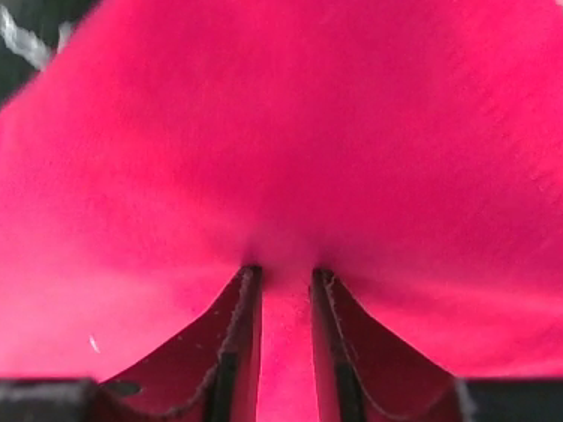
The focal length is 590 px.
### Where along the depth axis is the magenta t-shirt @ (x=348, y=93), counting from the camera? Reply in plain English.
The magenta t-shirt @ (x=348, y=93) appears at a camera distance of 12.0 centimeters.

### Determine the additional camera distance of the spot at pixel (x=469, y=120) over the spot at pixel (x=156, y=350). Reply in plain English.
The extra depth of the spot at pixel (x=469, y=120) over the spot at pixel (x=156, y=350) is 2.5 centimeters.

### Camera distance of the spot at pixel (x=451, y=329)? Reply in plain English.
Along the camera's viewing axis, the spot at pixel (x=451, y=329) is 14.7 centimeters out.

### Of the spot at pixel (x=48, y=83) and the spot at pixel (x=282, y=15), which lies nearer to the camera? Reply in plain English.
The spot at pixel (x=48, y=83) and the spot at pixel (x=282, y=15) differ in depth, and the closer of them is the spot at pixel (x=282, y=15).

